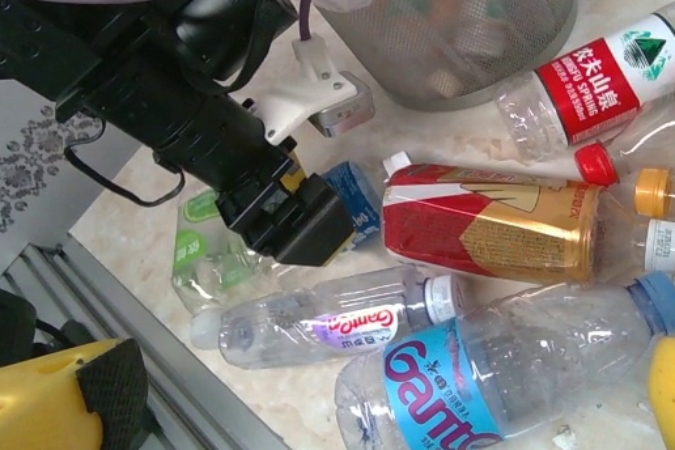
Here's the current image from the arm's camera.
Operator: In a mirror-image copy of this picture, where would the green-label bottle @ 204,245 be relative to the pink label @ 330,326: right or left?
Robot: Right.
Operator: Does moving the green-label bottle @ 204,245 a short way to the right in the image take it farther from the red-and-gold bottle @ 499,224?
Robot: No.
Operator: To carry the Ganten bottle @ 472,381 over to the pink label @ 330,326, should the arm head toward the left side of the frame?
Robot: Yes.
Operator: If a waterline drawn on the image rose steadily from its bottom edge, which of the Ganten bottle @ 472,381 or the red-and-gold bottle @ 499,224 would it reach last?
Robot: The red-and-gold bottle.
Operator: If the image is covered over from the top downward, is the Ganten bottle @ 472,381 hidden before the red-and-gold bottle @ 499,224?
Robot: No.
